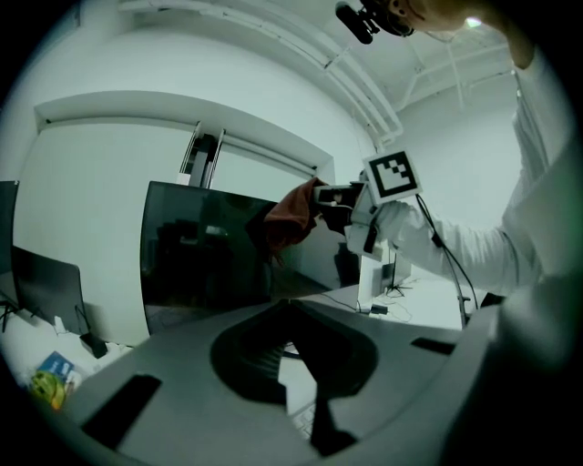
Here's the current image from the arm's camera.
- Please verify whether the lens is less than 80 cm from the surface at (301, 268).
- yes
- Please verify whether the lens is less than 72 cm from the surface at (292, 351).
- yes
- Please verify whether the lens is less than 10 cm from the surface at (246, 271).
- no
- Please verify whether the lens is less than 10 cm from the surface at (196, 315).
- no
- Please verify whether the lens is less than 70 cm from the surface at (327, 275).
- yes
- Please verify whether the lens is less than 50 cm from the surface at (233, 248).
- yes
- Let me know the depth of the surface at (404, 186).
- 13.4 cm
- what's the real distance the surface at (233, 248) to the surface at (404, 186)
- 28.8 cm
